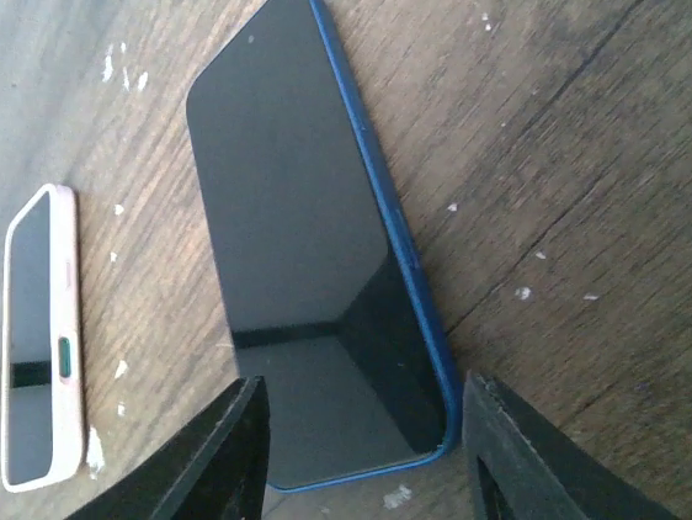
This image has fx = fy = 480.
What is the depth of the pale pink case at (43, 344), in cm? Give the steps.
Actual span ≈ 15.2 cm
Opposite edges: (43, 186), (43, 486)
Span in pixels = 486 − 186 = 300 px
Distance = focal length × actual span ÷ span in pixels = 480 × 15.2 ÷ 300 = 24.3 cm
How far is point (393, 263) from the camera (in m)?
0.12
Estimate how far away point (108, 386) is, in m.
0.22
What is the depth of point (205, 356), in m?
0.18
